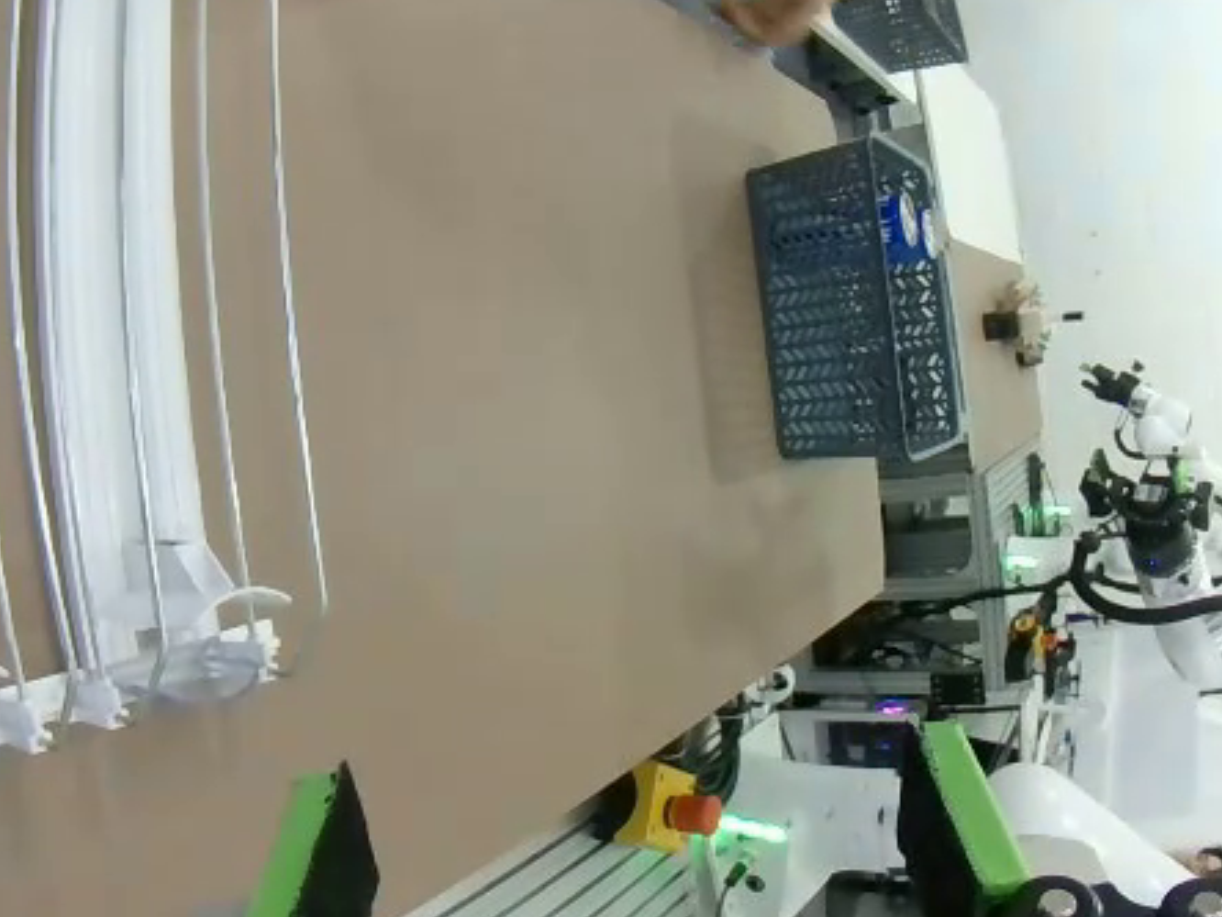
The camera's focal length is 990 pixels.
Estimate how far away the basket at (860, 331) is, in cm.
90.1
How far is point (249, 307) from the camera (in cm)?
42.8
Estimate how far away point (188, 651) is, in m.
0.377
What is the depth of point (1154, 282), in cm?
363.5
